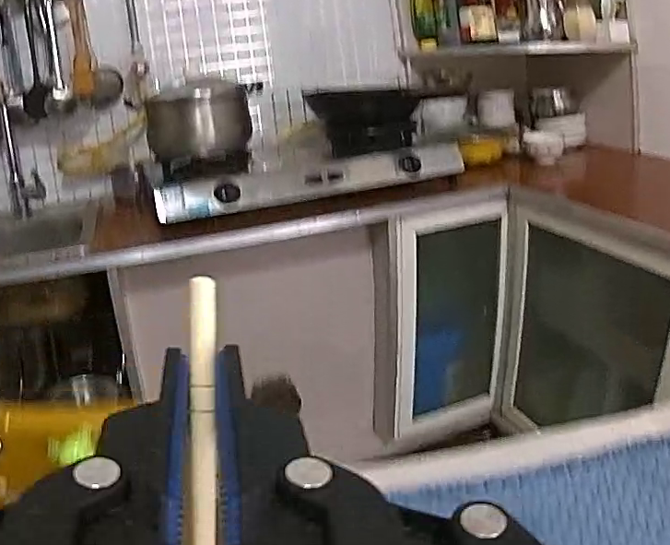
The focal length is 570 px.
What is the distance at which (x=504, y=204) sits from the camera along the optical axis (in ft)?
4.264

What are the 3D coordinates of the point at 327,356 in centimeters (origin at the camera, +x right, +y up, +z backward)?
(-1.4, -19.6, -133.2)

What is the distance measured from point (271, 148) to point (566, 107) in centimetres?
94.4

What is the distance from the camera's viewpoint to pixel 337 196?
4.003 ft

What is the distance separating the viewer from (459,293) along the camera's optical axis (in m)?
1.344

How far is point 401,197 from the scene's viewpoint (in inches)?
48.27

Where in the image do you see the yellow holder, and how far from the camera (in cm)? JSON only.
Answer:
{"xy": [48, 449], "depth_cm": 24.9}

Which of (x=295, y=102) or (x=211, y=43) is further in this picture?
(x=295, y=102)

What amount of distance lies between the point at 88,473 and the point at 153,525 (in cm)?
1.2

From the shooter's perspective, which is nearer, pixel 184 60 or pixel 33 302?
pixel 33 302

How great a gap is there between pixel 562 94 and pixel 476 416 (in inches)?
38.64

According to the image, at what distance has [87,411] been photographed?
0.260 meters

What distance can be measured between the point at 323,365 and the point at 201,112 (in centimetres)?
64.3

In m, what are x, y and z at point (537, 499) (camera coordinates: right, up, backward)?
(0.166, -0.176, -0.402)

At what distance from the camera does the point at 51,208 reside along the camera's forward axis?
1378 millimetres

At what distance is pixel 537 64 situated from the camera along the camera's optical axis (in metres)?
1.800

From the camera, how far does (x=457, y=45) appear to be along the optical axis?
5.111 ft

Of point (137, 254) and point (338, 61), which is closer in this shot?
point (137, 254)
